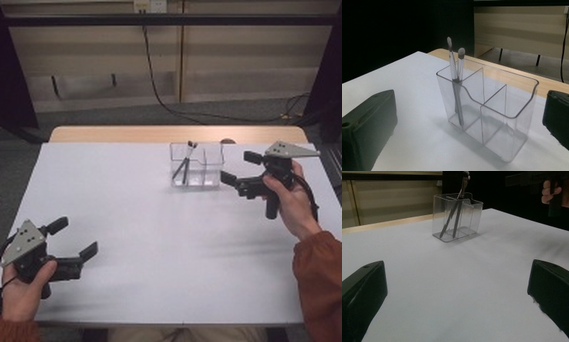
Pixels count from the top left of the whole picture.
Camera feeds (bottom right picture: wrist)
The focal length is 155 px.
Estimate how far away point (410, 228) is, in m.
0.43
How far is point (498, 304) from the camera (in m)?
0.22
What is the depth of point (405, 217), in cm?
166.0
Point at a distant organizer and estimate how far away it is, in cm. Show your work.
Pixel: (469, 210)
Endpoints: (456, 238), (458, 199)
Size in pixels = sqrt((458 - 456)^2 + (238 - 199)^2) = 39 px
Physical size ≈ 9.6 cm
Depth = focal length * physical size / size in pixels = 155 * 9.6 / 39 = 38.2 cm
